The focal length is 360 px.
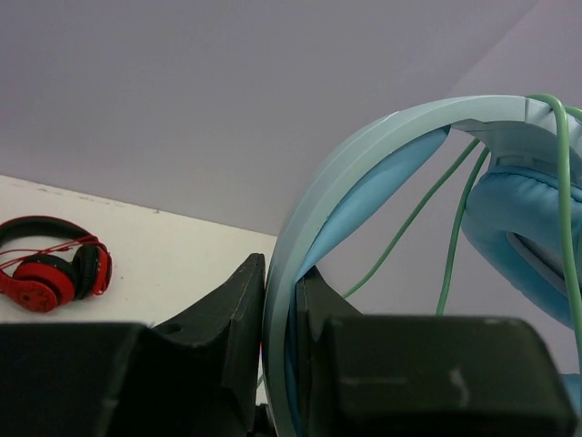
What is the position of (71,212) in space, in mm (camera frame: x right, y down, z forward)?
(-441, -21, 698)

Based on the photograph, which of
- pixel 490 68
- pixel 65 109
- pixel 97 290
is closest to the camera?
pixel 97 290

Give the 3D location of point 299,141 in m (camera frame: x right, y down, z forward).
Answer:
(0.015, -0.195, 0.852)

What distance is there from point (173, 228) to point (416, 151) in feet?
2.59

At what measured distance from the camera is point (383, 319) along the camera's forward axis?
3.4 centimetres

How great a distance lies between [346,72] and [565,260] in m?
0.70

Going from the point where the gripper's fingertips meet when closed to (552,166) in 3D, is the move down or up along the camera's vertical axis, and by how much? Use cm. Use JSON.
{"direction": "up", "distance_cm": 3.9}

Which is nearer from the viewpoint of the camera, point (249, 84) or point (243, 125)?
point (249, 84)

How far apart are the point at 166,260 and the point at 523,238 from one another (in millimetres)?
718

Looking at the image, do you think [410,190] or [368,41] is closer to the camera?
[368,41]

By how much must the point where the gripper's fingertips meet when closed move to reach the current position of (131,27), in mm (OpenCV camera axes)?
(-253, -328, 411)

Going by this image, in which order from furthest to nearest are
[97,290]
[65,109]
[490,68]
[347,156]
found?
[490,68], [65,109], [97,290], [347,156]

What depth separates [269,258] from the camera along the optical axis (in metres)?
1.00

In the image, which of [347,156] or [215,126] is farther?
[215,126]

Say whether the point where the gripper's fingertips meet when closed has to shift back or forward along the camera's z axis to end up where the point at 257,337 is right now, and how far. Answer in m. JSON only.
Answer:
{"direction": "back", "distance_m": 0.035}

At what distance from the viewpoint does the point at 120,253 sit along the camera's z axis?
2.321 feet

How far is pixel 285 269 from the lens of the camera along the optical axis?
11.2 cm

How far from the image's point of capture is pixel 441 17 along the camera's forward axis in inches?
28.87

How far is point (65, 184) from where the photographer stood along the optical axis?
0.72 meters

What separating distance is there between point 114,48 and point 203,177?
1.067 feet

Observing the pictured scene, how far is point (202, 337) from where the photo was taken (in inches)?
2.53

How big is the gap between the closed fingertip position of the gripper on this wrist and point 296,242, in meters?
0.04

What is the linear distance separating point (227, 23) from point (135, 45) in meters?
0.16

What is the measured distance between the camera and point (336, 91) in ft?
2.57

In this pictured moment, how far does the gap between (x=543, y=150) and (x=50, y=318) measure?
65.5 centimetres

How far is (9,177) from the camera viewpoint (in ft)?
2.18

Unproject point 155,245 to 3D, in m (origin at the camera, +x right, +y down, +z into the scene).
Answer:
(-0.303, 0.049, 0.775)
